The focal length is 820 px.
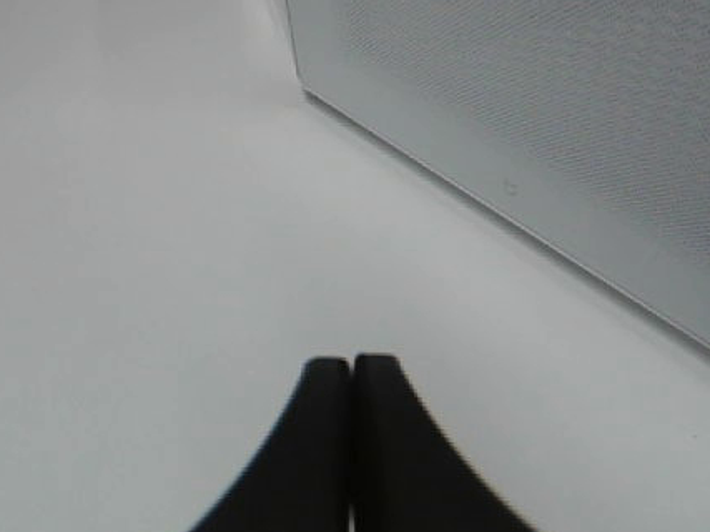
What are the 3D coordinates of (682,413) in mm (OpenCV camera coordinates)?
(150, 67, 388)

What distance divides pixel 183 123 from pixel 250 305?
165mm

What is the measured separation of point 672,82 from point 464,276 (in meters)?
0.17

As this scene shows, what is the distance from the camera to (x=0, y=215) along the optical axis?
0.51 m

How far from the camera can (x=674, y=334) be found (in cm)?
41.3

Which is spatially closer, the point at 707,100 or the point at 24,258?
the point at 707,100

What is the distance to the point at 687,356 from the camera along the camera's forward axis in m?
0.41

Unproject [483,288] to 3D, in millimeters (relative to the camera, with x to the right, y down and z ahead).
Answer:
(68, 12, 440)

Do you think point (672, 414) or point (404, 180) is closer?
point (672, 414)

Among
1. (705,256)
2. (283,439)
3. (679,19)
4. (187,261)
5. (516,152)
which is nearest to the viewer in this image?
(283,439)

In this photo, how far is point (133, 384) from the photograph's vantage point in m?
0.42

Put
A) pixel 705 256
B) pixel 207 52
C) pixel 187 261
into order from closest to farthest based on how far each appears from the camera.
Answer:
pixel 705 256, pixel 187 261, pixel 207 52

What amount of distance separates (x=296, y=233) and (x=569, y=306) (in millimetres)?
157

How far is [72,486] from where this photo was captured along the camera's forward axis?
0.39 m

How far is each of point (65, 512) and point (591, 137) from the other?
290mm

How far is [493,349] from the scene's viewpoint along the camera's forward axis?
1.367ft

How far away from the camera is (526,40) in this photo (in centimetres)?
35.1

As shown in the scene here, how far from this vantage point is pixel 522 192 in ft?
1.41

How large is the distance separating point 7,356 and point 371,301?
0.20m

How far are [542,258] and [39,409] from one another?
10.73 inches

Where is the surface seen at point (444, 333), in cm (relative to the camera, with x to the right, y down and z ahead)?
(4.6, 3.4, 42.5)

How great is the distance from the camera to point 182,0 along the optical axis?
25.24 inches

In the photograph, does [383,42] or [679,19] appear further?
[383,42]
